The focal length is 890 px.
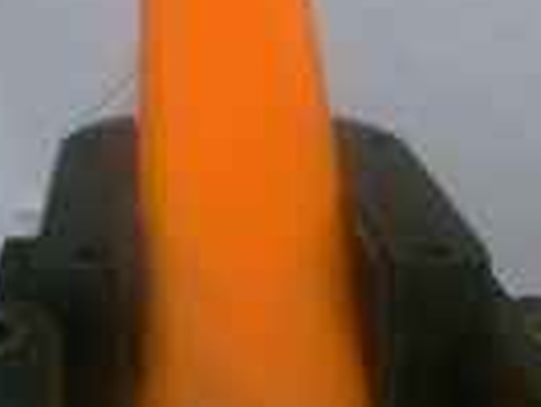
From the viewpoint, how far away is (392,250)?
3.07 inches

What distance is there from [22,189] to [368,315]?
0.169m

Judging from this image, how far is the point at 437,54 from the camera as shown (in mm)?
263

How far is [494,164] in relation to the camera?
0.805ft

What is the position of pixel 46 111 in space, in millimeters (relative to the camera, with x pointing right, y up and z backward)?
(-64, 26, -245)

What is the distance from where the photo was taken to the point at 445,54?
263mm

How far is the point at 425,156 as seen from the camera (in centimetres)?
24.6

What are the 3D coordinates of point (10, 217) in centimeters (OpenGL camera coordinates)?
(-6.9, -0.4, -22.8)

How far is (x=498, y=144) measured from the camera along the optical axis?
0.817 feet

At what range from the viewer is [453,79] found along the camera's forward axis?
0.849 ft

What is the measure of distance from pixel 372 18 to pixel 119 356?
0.209 meters

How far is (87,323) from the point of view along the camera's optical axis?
0.075 metres

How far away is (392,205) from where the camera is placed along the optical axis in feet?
0.282

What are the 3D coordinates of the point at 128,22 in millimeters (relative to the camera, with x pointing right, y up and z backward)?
(-43, 55, -263)
